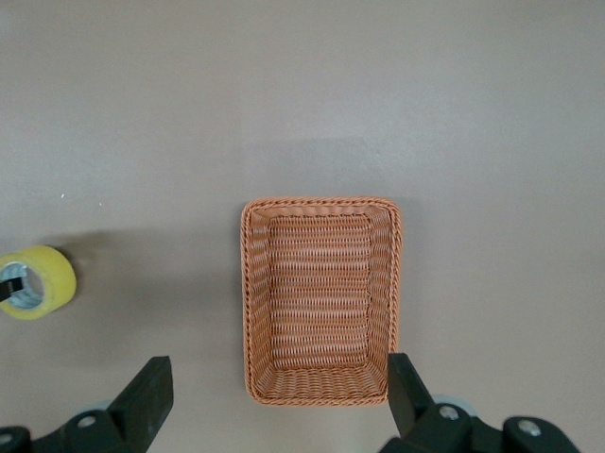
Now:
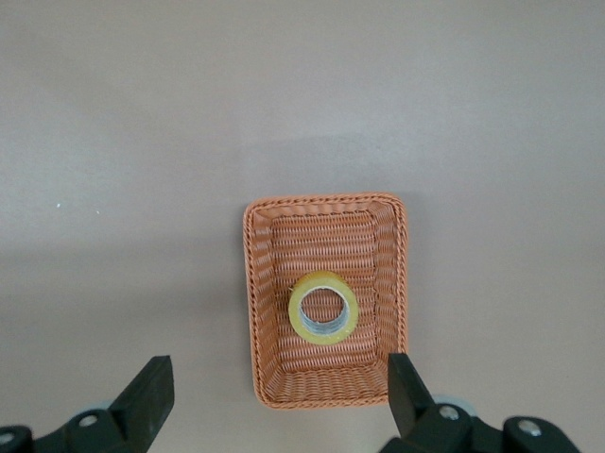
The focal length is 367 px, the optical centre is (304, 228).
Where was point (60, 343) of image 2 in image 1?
[59, 331]
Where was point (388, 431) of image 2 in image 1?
[379, 432]
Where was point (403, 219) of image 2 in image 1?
[398, 224]
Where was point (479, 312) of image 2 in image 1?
[471, 320]
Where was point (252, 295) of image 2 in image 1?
[247, 293]
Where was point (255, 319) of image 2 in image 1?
[249, 316]
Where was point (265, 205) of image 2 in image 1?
[263, 204]
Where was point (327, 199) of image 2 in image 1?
[324, 202]
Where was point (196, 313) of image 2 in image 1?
[191, 308]
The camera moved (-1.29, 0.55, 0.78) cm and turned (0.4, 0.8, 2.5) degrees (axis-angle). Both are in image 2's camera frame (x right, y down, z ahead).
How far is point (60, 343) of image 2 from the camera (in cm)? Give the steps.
In image 1: (59, 331)
Lens distortion: small
Without the rotation = (59, 331) rotated by (-0.4, -0.8, -2.5) degrees = (56, 346)
Parallax in x = 56 - 60 = -4 px, too small to triangulate
Depth: about 61.0 cm
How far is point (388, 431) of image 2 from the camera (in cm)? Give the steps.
In image 1: (379, 432)
Lens distortion: small
Without the rotation = (379, 432) rotated by (-0.4, -0.8, -2.5) degrees = (383, 431)
Parallax in x = 383 - 388 = -5 px, too small to triangulate
Depth: about 62.8 cm
